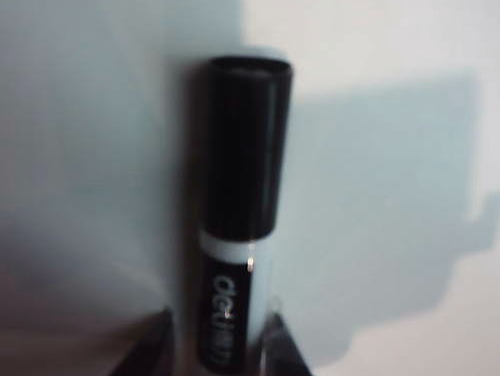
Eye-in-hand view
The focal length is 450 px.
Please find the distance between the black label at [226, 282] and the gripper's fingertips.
About 1.6 centimeters.

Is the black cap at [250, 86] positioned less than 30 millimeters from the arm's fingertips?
no

